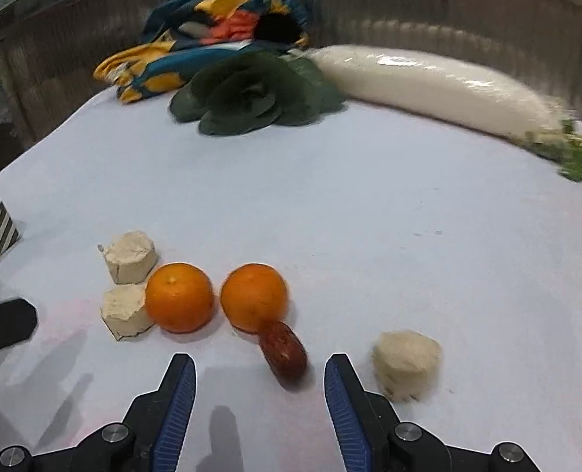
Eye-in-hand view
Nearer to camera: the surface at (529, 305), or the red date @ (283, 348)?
The red date @ (283, 348).
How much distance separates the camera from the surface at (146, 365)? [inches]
5.9 inches.
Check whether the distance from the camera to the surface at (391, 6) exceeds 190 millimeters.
Yes.
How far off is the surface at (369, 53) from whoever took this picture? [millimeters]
345 millimeters.
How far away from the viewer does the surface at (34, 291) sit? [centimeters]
18.7 centimeters.
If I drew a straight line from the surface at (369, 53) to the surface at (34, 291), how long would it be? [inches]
14.9 inches.
